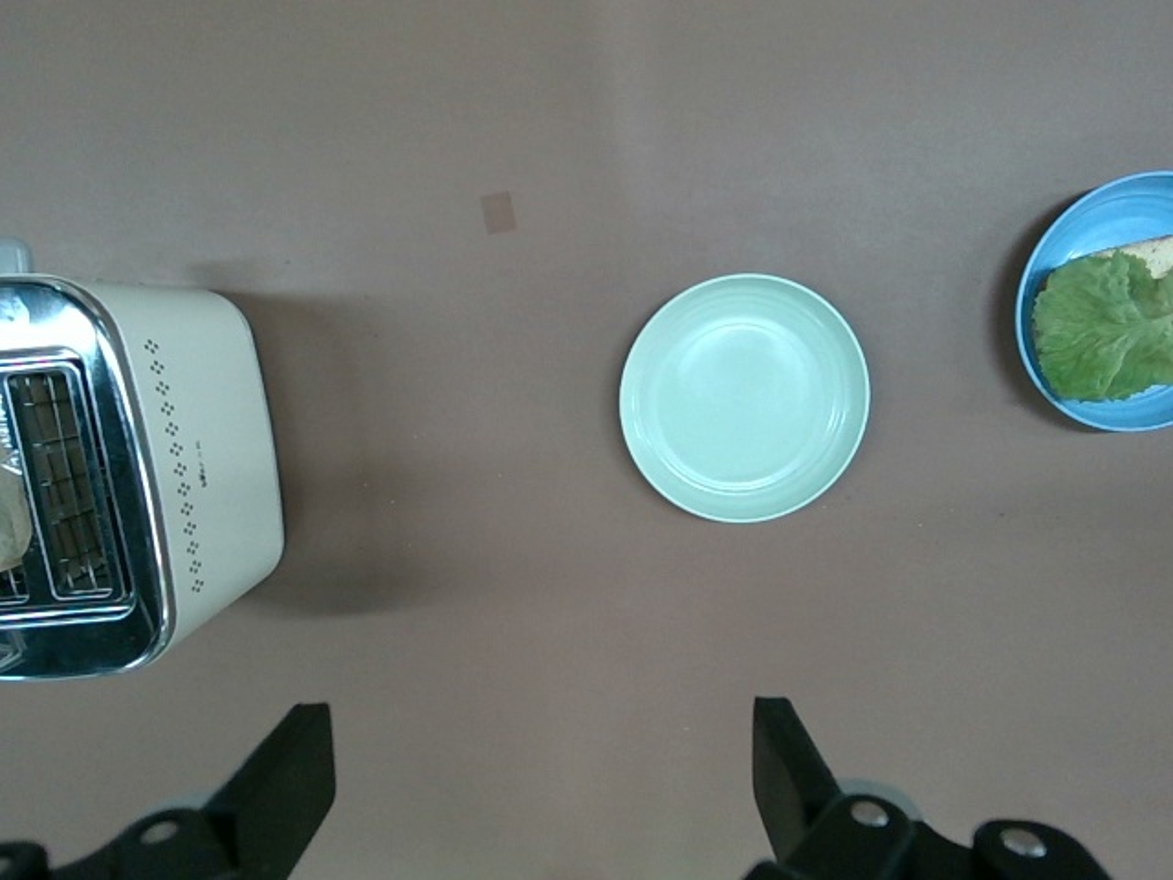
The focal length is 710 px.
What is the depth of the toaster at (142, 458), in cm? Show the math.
Physical size ≈ 24.0 cm
Edges: (142, 288), (142, 664)
Apparent size = 664 - 288 = 376 px
Distance = focal length × physical size / apparent size = 710 × 24.0 / 376 = 45.3 cm
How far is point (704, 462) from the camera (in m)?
0.588
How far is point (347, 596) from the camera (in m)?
0.624
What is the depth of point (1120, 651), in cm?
61.9
